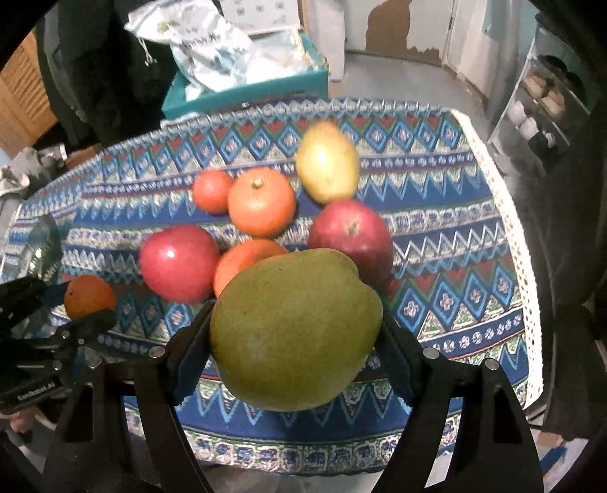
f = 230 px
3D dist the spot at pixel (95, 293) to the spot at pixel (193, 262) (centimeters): 8.6
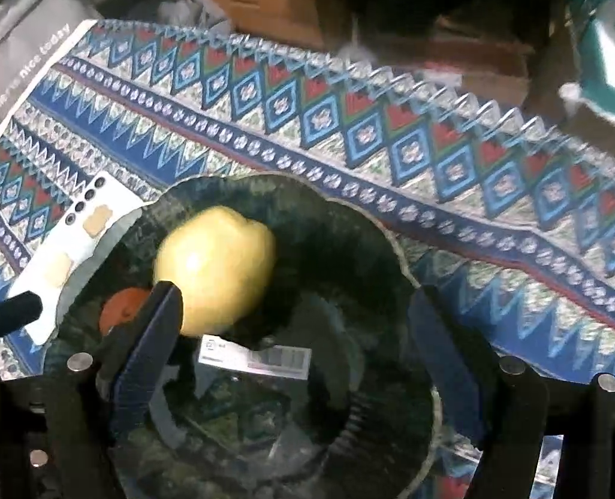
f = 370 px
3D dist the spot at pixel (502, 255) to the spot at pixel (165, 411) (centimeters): 23.7
